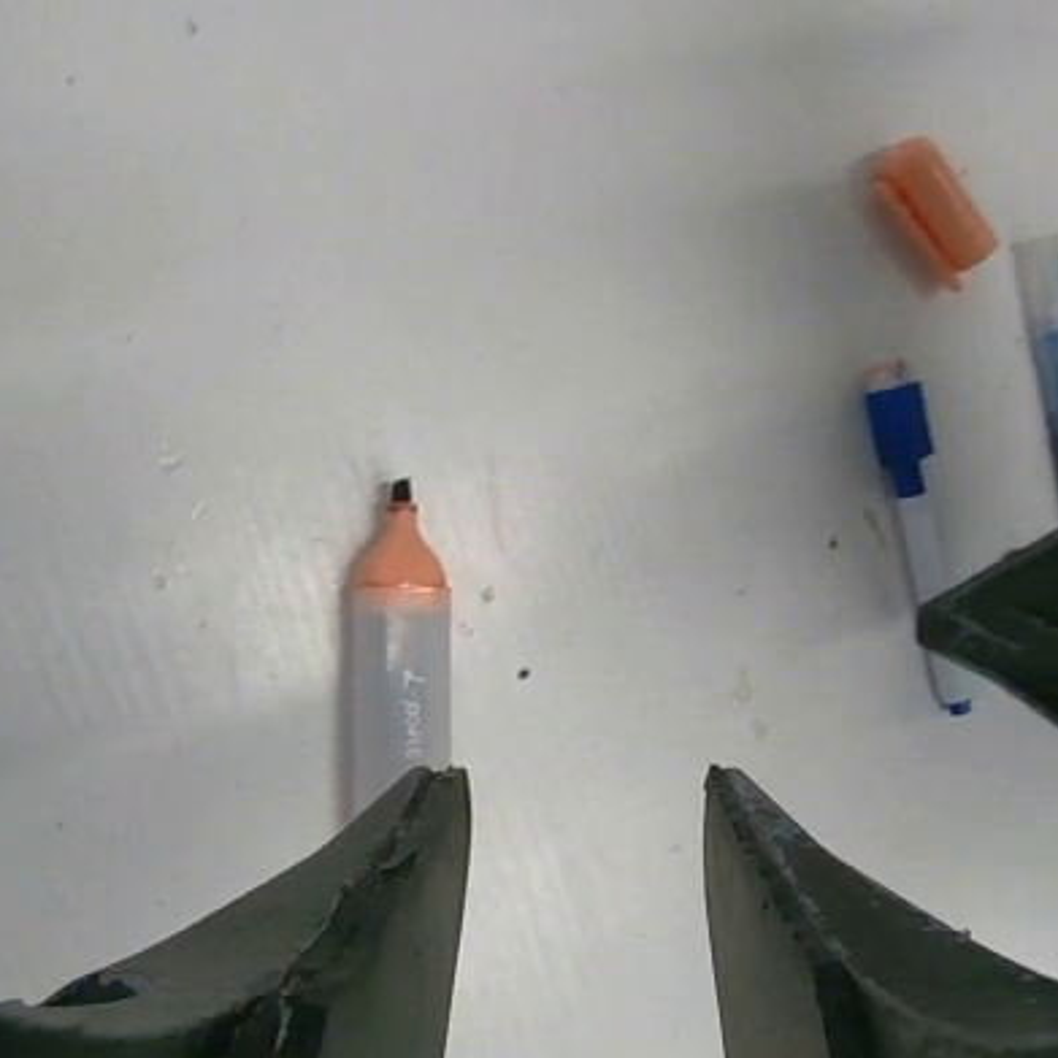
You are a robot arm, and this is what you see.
Turning the picture 90 degrees clockwise into portrait, which half would hold the orange cap located at (x=921, y=190), the bottom or top?
Answer: bottom
If the camera pans right, will the orange cap located at (x=921, y=190) drift toward the middle of the frame?
Answer: yes
